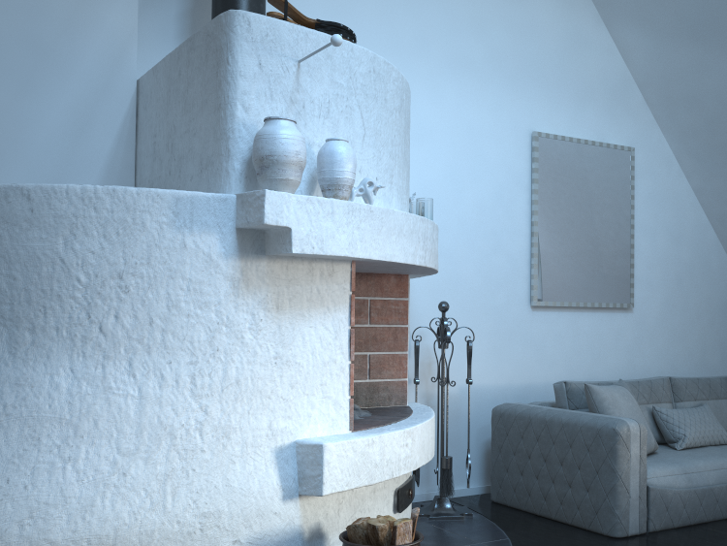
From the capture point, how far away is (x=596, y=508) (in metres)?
4.46

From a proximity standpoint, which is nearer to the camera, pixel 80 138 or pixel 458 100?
pixel 80 138

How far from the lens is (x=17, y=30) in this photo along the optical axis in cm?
409

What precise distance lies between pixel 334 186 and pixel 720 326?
4556 mm

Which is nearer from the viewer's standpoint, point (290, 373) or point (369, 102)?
point (290, 373)

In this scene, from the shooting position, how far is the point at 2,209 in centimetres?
309

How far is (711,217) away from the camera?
6676mm

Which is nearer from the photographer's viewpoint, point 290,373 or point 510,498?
point 290,373

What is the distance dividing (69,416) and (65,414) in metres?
0.01

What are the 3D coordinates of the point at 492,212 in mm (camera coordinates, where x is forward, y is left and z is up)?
(5645, -855, 397)

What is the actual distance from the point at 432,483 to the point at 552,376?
117 cm

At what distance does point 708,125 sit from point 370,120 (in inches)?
134

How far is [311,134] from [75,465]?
5.06 ft

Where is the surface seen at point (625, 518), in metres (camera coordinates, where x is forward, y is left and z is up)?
(4.37, -1.36, -1.28)

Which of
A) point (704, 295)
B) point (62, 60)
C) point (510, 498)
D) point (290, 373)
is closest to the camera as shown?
point (290, 373)

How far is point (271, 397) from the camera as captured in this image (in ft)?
10.9

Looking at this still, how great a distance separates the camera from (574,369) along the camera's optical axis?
5949 millimetres

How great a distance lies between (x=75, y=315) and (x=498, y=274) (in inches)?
126

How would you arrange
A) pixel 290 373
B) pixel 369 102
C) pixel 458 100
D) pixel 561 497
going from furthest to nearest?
pixel 458 100 > pixel 561 497 > pixel 369 102 > pixel 290 373

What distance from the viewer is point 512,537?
4394 mm

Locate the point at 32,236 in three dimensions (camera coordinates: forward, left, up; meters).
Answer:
(3.09, 1.16, 0.13)

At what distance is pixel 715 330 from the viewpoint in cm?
671

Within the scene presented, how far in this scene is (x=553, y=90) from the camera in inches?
234
